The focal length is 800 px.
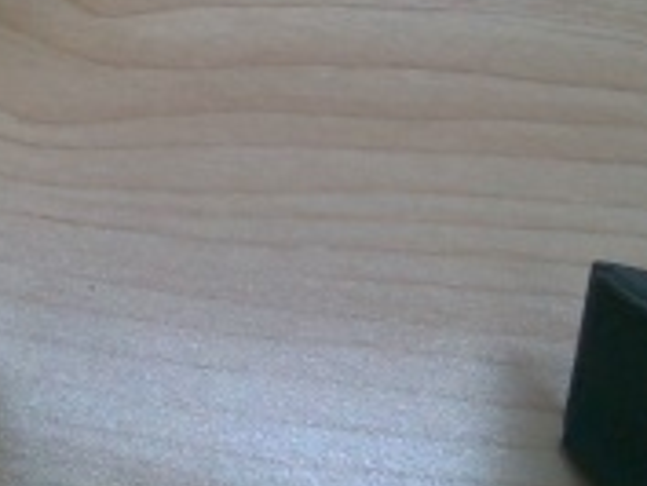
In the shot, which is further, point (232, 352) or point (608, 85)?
point (608, 85)

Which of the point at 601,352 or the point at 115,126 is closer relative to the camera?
the point at 601,352

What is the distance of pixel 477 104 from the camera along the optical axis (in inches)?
5.34

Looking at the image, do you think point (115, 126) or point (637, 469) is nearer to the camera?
point (637, 469)

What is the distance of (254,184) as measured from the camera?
12.2 cm

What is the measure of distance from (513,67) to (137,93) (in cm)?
6.3

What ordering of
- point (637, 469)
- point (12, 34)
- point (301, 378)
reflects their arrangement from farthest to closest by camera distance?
point (12, 34) > point (301, 378) > point (637, 469)

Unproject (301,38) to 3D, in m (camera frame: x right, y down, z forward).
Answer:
(-0.004, -0.035, 0.138)

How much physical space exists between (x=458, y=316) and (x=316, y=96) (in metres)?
0.043

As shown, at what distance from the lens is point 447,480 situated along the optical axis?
0.105 m

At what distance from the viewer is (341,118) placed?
13.0 centimetres

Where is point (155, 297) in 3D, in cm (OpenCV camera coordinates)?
(-2.4, 0.8, 11.0)

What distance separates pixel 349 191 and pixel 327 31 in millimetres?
33

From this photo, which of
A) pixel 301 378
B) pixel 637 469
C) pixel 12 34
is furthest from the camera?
pixel 12 34

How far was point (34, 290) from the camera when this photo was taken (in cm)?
10.8

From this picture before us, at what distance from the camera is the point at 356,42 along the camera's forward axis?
0.139m

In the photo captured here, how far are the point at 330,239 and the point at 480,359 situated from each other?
1.06 inches

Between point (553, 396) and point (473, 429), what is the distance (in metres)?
0.013

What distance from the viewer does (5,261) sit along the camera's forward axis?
109 mm

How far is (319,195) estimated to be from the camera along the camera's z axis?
12.3cm

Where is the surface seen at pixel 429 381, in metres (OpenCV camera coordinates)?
(0.014, 0.019, 0.111)

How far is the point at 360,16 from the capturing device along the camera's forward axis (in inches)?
5.59

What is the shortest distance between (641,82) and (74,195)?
0.095 metres
